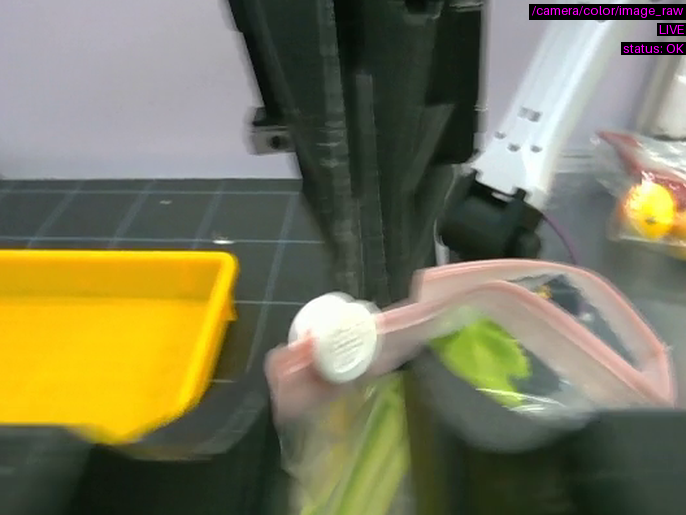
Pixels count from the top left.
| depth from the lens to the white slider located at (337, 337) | 9.8cm. |
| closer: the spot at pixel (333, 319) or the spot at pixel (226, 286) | The spot at pixel (333, 319). |
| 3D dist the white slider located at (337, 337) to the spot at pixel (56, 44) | 77.8cm. |
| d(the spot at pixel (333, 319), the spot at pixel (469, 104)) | 8.8cm. |
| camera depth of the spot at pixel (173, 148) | 79.6cm. |
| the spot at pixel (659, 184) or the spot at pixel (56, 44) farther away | The spot at pixel (56, 44). |
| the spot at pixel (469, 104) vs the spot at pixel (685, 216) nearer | The spot at pixel (469, 104). |
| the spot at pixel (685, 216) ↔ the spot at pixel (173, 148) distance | 68.9cm. |
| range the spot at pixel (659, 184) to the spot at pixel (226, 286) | 48.0cm. |
